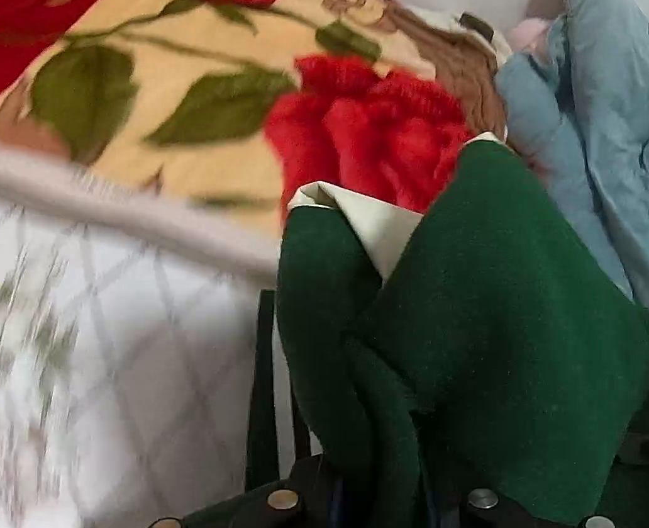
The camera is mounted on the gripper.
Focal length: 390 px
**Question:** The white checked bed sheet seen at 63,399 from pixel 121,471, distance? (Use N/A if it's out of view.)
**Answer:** 5.7 centimetres

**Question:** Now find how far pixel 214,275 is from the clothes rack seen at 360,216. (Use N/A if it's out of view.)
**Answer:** N/A

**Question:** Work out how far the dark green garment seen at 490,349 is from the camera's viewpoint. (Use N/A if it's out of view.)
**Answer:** 9.6 centimetres

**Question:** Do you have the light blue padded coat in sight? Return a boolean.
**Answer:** True

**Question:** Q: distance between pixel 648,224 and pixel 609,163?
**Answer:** 12.8 centimetres

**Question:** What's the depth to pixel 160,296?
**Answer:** 25.1 centimetres

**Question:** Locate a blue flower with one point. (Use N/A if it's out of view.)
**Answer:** N/A

